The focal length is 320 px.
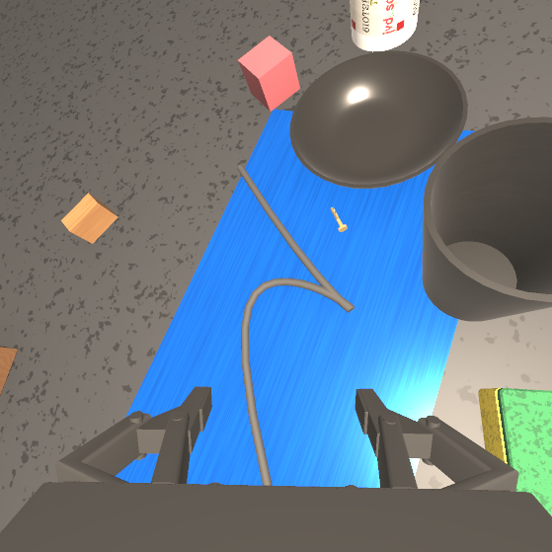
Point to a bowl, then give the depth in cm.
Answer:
(378, 119), 28.3 cm

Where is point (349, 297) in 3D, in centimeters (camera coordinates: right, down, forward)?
(5.5, 1.6, 24.3)

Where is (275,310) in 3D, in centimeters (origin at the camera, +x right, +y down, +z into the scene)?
(-0.1, 2.7, 25.6)

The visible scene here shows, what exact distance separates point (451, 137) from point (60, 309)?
1.222 feet

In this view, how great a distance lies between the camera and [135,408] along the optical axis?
0.26m

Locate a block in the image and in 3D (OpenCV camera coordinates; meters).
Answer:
(89,218), at (-0.182, -0.056, 0.315)

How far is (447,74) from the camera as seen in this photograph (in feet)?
0.81

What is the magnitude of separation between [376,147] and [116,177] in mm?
275

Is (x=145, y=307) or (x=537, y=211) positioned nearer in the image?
(x=537, y=211)

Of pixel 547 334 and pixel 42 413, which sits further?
pixel 42 413

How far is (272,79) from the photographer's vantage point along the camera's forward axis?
300 millimetres

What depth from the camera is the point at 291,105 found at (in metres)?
0.32

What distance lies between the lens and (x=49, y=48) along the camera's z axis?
1.610 ft

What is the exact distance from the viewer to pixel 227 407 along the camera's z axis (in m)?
0.24

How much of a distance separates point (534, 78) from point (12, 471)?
0.54m

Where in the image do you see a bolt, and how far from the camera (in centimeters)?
(339,221), 26.0 centimeters

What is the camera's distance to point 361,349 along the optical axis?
0.23 metres

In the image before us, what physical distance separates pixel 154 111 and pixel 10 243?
0.736 feet

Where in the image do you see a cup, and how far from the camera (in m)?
(491,222), 0.206 m

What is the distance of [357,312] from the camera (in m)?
0.24

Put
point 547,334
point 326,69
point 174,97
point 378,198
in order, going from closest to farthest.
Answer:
point 547,334 < point 378,198 < point 326,69 < point 174,97
